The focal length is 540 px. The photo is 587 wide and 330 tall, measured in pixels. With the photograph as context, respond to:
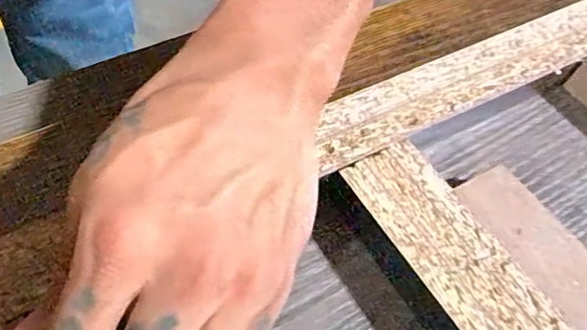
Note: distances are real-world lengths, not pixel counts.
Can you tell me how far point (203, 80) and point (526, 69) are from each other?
0.562 feet

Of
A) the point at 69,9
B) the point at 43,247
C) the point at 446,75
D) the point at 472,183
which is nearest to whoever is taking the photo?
the point at 43,247

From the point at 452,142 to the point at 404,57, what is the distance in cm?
4.7

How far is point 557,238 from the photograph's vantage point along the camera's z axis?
0.23 metres

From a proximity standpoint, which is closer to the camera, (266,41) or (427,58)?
(266,41)

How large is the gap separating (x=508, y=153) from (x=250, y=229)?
155mm

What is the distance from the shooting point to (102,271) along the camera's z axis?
14.7 cm

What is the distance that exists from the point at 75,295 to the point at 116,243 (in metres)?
0.02

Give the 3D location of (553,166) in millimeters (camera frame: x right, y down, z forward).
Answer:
(116, -1, 273)

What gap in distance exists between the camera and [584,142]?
0.936 ft

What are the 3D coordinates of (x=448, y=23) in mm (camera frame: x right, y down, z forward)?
(79, -75, 300)

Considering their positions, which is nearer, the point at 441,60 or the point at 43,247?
the point at 43,247

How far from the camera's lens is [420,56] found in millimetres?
280

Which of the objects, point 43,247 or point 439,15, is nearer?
point 43,247

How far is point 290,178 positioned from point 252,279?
0.119 feet

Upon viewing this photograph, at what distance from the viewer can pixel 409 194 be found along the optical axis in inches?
8.94

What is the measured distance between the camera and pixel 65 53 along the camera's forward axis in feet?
1.77

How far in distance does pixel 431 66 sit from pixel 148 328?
0.607 feet

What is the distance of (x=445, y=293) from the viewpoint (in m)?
0.21

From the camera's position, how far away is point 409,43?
0.28 meters

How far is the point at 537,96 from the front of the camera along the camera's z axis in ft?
0.97

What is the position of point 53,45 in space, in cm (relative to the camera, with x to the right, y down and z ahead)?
(-25.0, -12.4, 52.6)

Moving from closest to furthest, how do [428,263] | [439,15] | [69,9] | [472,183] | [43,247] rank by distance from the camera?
[43,247], [428,263], [472,183], [439,15], [69,9]
